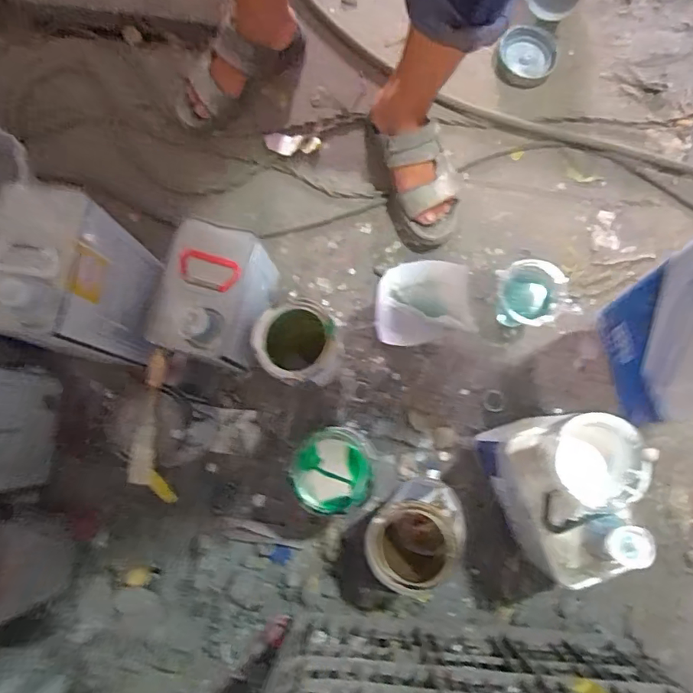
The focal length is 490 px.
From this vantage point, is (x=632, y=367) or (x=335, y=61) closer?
(x=632, y=367)

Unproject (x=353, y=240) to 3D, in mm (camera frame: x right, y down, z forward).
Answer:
(10, -168, 774)

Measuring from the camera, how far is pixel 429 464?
0.72 meters

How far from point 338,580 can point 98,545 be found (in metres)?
0.35

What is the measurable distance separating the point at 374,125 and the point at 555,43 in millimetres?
353

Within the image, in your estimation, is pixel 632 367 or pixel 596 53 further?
pixel 596 53

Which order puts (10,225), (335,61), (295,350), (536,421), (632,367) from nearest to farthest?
(10,225), (632,367), (536,421), (295,350), (335,61)

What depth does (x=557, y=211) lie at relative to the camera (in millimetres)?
788

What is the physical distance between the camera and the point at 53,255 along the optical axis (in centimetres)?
51.7

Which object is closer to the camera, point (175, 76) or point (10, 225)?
point (10, 225)

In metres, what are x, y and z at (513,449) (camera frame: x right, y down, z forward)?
(0.194, 0.119, 0.567)

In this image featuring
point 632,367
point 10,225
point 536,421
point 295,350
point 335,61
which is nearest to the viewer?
point 10,225

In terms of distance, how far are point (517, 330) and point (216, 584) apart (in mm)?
579

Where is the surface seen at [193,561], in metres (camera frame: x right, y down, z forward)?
(-0.216, 0.304, 0.692)

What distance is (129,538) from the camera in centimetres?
73.5

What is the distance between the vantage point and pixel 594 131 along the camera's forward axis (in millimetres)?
804

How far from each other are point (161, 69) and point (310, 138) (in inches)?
13.37

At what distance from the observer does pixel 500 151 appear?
81.0 cm

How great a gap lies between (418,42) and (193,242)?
39.8cm

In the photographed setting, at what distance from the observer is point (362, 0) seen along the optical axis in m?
0.86

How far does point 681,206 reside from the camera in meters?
0.80

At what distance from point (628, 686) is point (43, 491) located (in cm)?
77.4

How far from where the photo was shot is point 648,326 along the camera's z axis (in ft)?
1.80
